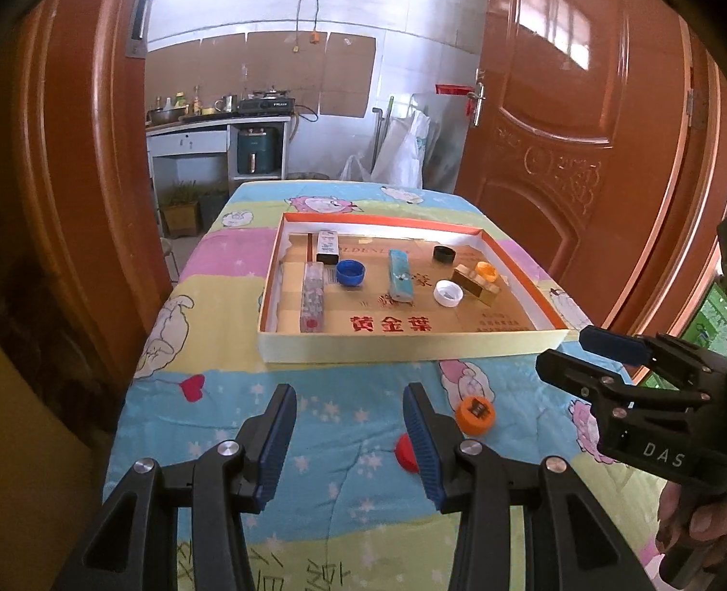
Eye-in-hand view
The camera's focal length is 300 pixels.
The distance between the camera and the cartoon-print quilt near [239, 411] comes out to 179 millimeters.
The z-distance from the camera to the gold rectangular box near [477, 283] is 320 millimeters.
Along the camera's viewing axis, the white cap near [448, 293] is 319 millimeters out.
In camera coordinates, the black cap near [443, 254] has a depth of 375 millimeters.
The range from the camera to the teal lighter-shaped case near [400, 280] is 305 millimeters.
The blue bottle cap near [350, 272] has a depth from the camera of 318 millimeters.
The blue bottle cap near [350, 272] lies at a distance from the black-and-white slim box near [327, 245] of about 52 millimeters.
